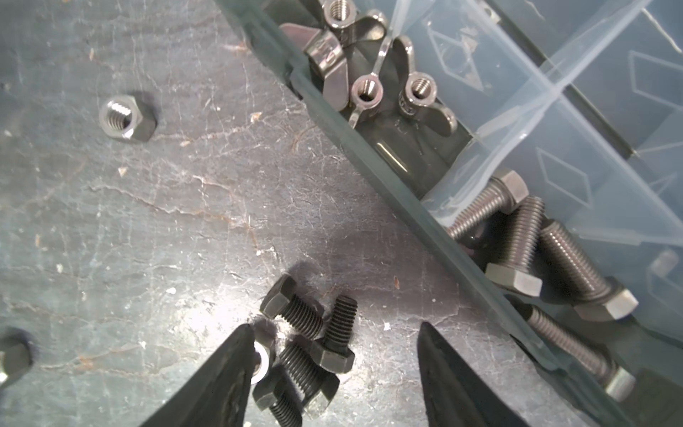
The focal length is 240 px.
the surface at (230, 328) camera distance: 14.5 cm
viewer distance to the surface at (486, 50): 9.6 cm
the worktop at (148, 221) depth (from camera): 14.8 cm
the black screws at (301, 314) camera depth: 13.1 cm
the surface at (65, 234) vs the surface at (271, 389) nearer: the surface at (271, 389)
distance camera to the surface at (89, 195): 14.9 cm
